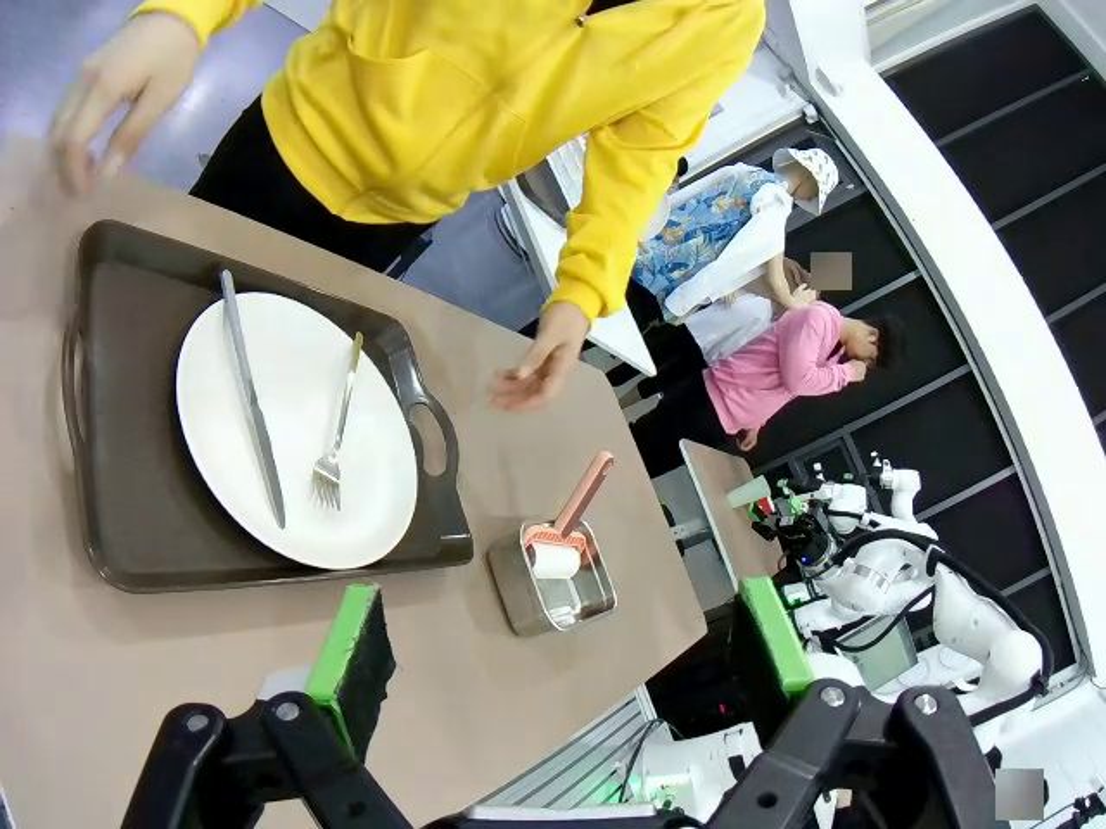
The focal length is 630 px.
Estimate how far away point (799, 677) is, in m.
0.103
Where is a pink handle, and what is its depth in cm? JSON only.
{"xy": [584, 491], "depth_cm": 69.0}
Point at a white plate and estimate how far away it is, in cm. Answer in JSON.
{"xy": [298, 349], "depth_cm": 53.9}
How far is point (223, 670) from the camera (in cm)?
35.4
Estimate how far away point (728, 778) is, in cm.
91.5
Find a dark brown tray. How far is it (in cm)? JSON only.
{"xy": [159, 534], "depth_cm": 35.7}
